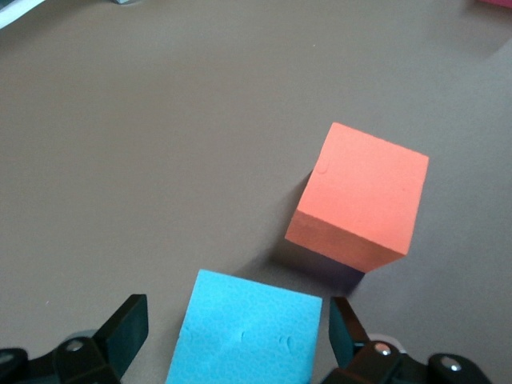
If the light blue block at pixel [249, 333] slides left in the image, does the sideways gap between it and the orange block at pixel [360, 200] get smaller?
A) yes B) no
B) no
Ignoring the half of the frame that the orange block at pixel [360, 200] is in, which half remains to look at, left or right?
A) left B) right
A) left
